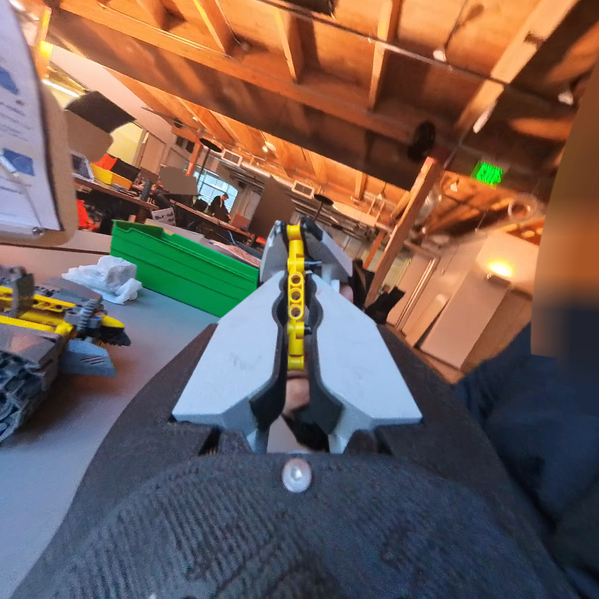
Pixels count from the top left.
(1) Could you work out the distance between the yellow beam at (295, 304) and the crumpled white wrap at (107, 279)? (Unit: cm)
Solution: 40.3
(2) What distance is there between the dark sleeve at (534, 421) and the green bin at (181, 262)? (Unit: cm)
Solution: 55.2
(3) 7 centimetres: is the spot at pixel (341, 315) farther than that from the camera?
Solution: Yes.
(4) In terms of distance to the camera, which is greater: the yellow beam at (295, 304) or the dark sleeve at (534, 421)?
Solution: dark sleeve
